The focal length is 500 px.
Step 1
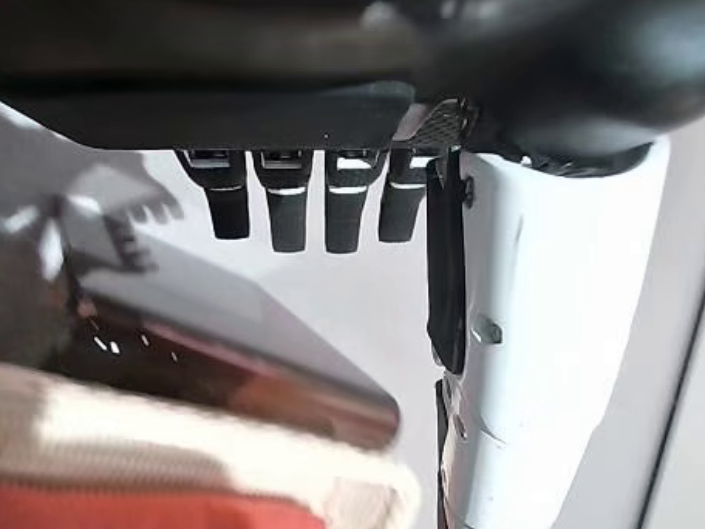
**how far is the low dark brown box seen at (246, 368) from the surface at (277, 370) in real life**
1.0 inches

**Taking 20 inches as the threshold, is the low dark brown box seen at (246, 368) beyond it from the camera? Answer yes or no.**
no

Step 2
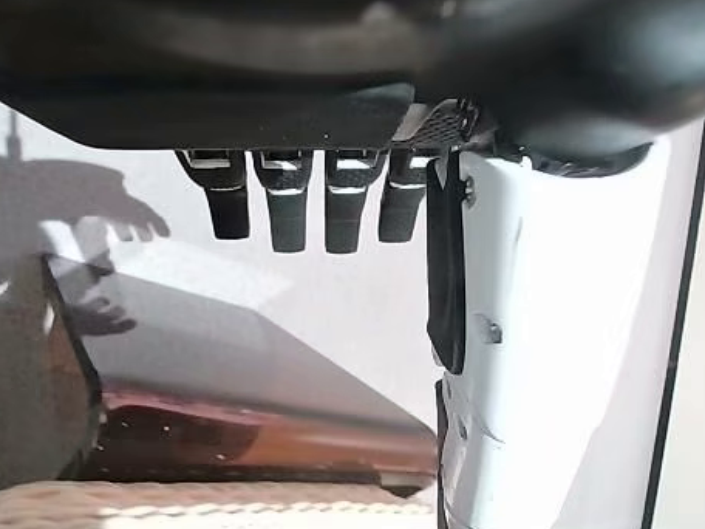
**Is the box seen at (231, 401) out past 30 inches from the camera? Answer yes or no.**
no

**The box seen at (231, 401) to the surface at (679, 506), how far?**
64.0 inches

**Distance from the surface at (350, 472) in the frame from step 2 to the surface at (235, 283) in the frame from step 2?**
15.5 inches

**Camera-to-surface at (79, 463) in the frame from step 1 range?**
9.7 inches

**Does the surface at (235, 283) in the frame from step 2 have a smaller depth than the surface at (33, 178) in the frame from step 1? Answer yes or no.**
no

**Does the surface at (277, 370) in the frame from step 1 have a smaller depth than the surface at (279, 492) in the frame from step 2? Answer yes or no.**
no

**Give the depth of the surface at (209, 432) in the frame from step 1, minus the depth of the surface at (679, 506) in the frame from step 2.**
-46.7 inches

